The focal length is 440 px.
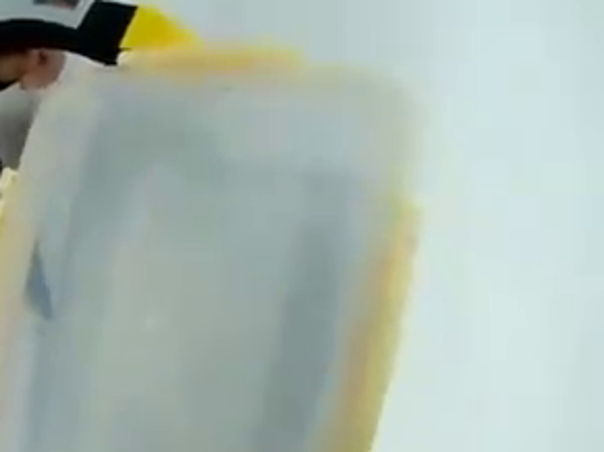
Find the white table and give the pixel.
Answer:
[592, 212]

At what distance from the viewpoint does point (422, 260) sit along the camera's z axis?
18.9 cm

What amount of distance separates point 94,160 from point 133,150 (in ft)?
0.089

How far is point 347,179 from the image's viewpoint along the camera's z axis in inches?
8.10

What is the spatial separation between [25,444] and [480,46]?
344mm

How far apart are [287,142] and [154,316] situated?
0.356ft

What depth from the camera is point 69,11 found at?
0.160 metres

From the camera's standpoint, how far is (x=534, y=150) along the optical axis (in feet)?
0.639

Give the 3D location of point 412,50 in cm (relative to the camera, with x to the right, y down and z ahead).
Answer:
(6.3, -9.6, 22.1)

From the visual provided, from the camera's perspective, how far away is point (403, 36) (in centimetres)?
22.4

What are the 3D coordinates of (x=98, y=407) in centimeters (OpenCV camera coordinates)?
(-10.2, 9.2, 19.2)

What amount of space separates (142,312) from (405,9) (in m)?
0.224

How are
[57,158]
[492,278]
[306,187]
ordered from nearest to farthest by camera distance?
1. [57,158]
2. [492,278]
3. [306,187]

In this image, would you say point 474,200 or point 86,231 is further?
point 86,231

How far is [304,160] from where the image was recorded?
0.212 m

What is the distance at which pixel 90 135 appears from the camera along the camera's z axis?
9.50 inches

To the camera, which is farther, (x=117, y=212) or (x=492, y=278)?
(x=117, y=212)

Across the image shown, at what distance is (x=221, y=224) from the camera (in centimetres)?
20.9
